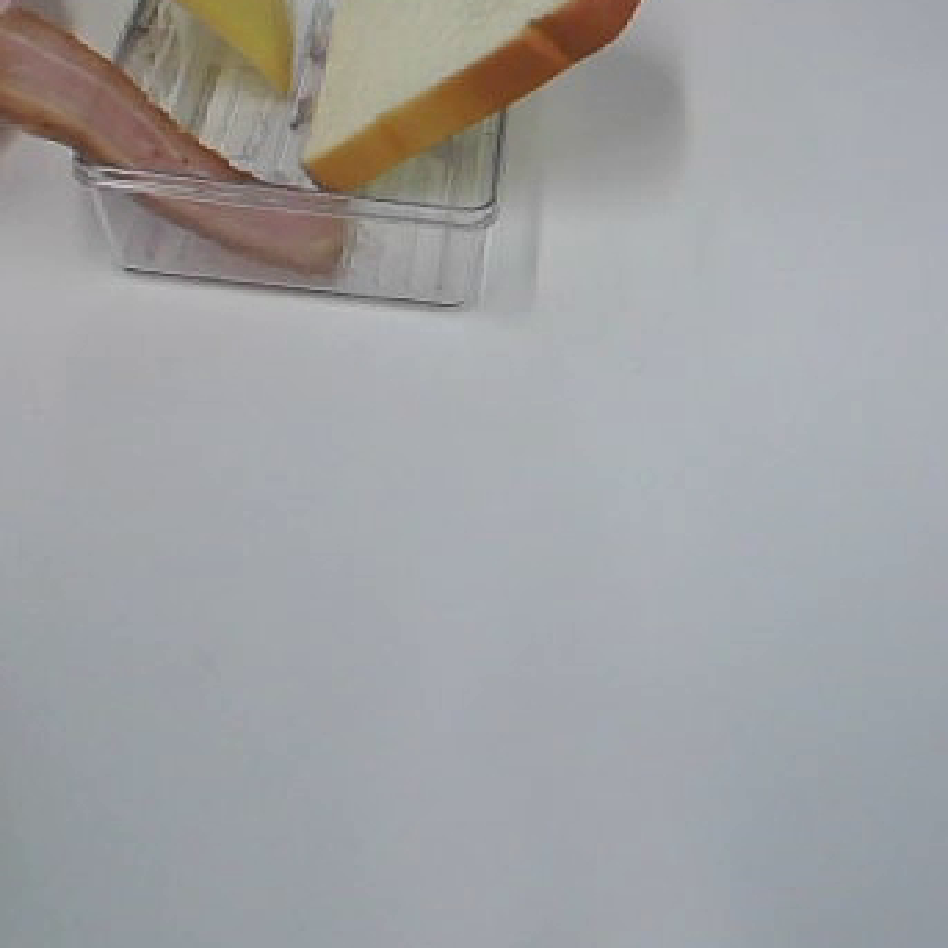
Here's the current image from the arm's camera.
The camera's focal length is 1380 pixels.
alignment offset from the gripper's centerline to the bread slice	17 millimetres to the left, 27 millimetres up
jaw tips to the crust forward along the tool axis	339 millimetres
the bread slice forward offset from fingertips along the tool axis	364 millimetres
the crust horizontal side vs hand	Right
